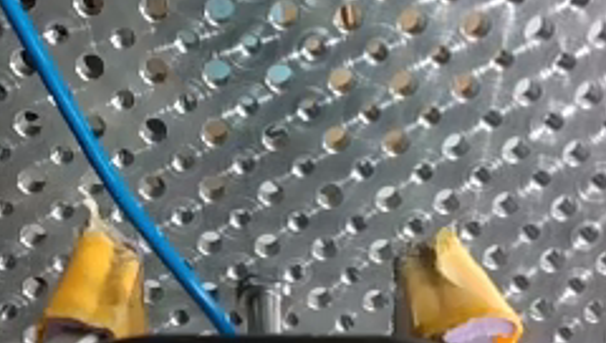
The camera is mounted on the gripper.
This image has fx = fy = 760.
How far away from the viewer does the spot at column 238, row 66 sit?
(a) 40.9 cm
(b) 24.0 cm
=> b
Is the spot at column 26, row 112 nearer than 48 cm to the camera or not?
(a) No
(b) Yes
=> b
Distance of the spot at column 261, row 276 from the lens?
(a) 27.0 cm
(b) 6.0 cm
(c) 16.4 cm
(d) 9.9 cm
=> a
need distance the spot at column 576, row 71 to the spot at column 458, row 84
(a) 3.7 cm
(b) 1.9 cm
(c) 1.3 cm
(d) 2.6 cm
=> a
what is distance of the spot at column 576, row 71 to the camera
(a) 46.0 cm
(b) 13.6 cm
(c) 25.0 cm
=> c
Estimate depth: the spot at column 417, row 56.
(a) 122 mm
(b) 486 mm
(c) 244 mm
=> c
